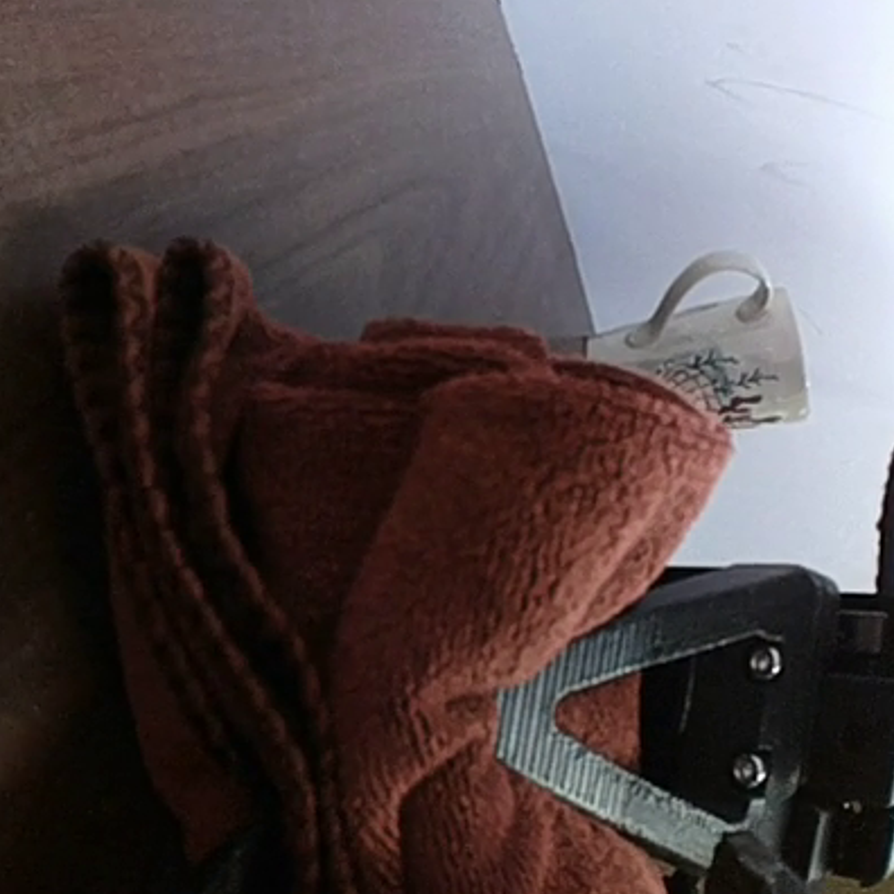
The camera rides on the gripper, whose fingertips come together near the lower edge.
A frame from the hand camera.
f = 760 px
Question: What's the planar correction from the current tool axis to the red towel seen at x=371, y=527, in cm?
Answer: Left by 1.5 centimetres, up by 4.3 centimetres.

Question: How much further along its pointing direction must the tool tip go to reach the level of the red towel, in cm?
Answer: 2.0 centimetres.

